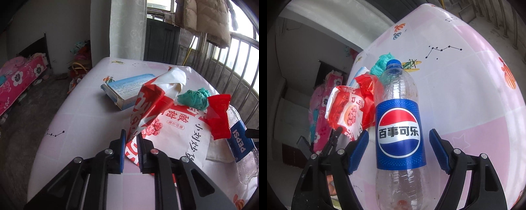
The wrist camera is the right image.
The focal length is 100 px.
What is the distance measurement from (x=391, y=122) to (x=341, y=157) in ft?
0.182

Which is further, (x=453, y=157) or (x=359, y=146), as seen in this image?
(x=359, y=146)

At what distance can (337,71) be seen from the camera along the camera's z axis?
1954 mm

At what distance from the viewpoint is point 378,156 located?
0.091m

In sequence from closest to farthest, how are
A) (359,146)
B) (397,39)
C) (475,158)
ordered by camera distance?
(475,158) → (359,146) → (397,39)

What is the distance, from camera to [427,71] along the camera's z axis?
0.176 meters

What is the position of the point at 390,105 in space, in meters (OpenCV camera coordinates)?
(-0.006, 0.001, 0.102)

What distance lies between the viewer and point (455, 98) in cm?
12.7

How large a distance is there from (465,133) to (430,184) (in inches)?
3.54

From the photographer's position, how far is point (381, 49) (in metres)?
0.357

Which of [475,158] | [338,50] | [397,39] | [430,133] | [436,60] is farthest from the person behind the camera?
[338,50]

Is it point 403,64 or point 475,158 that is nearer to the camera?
point 475,158

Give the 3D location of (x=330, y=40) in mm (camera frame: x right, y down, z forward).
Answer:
(-1167, -1140, 1203)

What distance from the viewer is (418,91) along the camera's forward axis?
178 mm

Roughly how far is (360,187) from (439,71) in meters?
0.350

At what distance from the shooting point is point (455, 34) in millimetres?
148

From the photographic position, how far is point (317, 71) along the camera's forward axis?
191.0cm

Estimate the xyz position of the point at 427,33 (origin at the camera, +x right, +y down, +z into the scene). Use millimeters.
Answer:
(82, -192, 208)

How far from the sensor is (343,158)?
65 mm

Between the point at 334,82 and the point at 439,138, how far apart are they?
2.333 metres

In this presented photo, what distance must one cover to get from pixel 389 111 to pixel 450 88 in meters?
0.101

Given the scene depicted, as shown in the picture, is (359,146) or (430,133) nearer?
(359,146)

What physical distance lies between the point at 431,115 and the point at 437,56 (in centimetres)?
11.7
